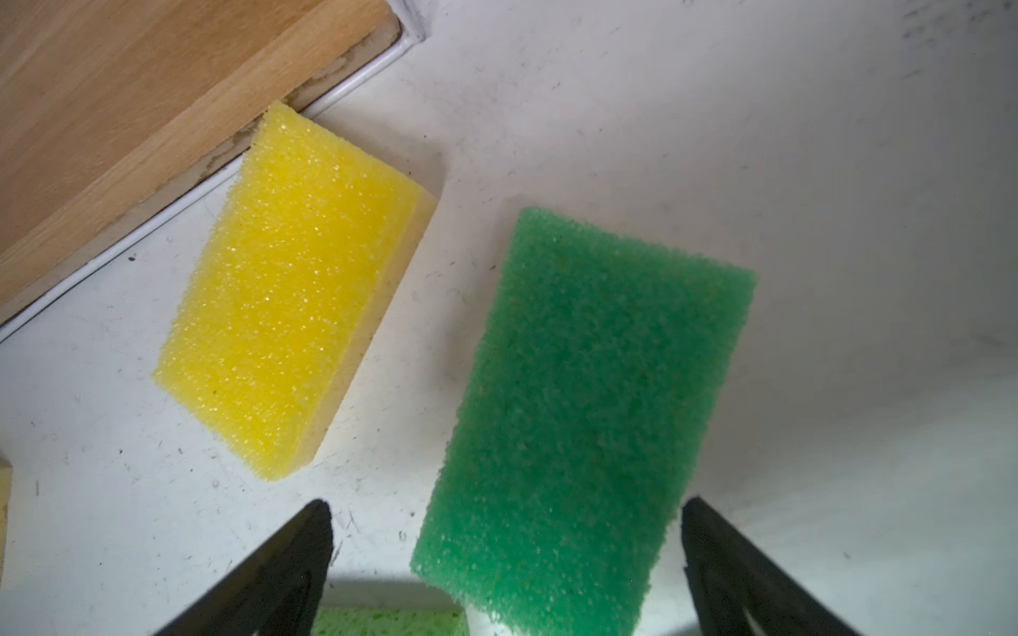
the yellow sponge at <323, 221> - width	7.2 cm
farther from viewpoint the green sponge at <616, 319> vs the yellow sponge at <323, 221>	the yellow sponge
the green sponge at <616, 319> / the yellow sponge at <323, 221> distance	10.3 cm
